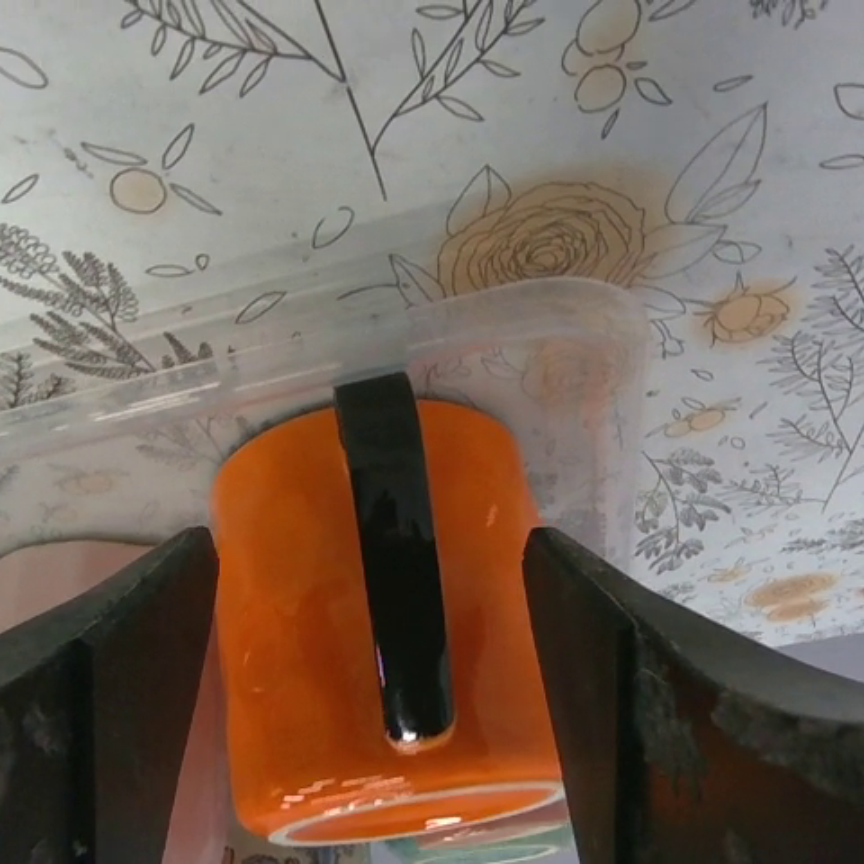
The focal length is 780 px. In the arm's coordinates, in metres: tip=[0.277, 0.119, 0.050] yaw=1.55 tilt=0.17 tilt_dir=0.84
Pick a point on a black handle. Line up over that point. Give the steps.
Black handle: pixel (396, 539)
Going straight down, the gripper lands at: (368, 536)
Offset right in the picture ≈ 0.004 m
Offset up in the picture ≈ 0.005 m
Picture right, in the arm's axes = (cos(yaw), sin(yaw)) = (cos(1.55), sin(1.55)) = (0.021, 1.000)
Picture up, in the arm's axes = (-sin(yaw), cos(yaw)) = (-1.000, 0.021)
Move = offset right * picture right + offset up * picture up = 0.004 * (0.021, 1.000) + 0.005 * (-1.000, 0.021) = (-0.005, 0.004) m
Goal = tip + move = (0.277, 0.119) + (-0.005, 0.004) = (0.272, 0.123) m
Length of the move = sqrt((-0.005)^2 + 0.004^2) = 0.006 m
Already lined up (within 0.02 m)? 0.006 < 0.02, so yes
